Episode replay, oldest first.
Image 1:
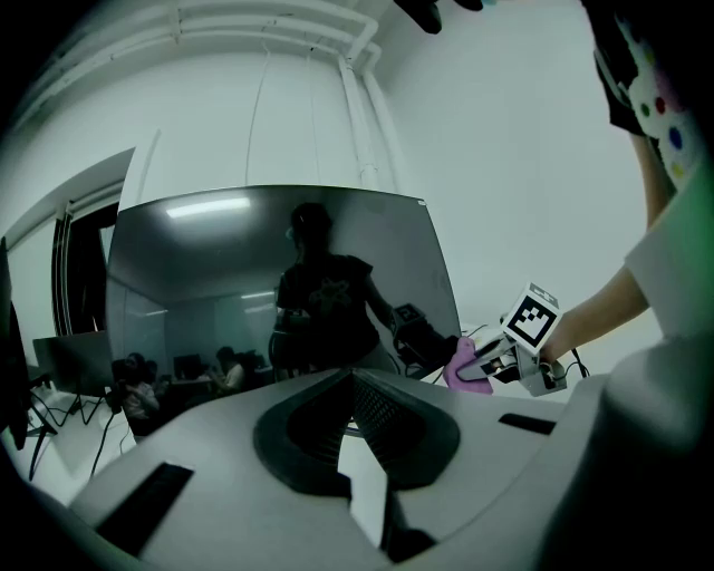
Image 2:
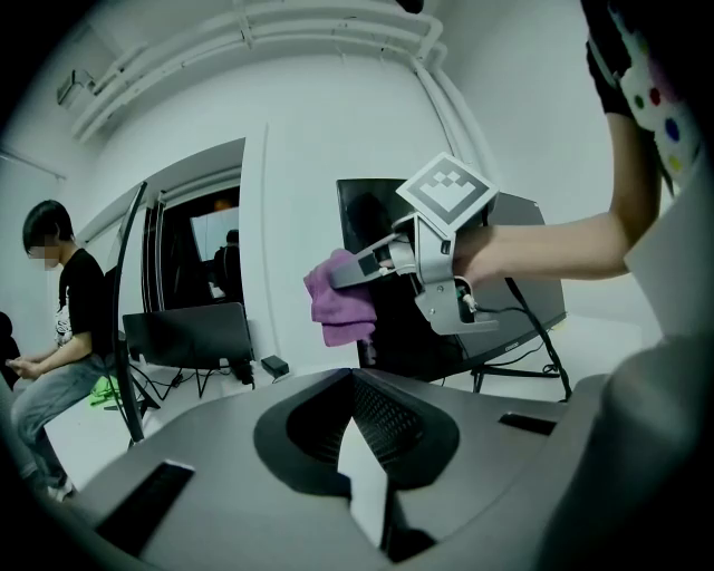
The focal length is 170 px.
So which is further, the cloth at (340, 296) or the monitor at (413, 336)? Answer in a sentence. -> The monitor sits farther back.
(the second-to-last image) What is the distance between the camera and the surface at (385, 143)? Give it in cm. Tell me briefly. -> Estimated at 83.3 cm.
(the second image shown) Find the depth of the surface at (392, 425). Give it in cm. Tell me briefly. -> Looks like 6.9 cm.
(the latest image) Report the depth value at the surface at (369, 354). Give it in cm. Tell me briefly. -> Maybe 24.4 cm.
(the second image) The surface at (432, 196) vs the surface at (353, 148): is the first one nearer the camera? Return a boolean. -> true
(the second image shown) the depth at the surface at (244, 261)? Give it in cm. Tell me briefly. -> 58.9 cm or so.
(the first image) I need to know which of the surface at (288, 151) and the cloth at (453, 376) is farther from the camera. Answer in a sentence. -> The surface at (288, 151) is further away.
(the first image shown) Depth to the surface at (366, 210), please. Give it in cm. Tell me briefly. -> Approximately 29.7 cm.
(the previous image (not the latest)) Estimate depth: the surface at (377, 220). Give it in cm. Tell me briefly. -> Approximately 30.2 cm.
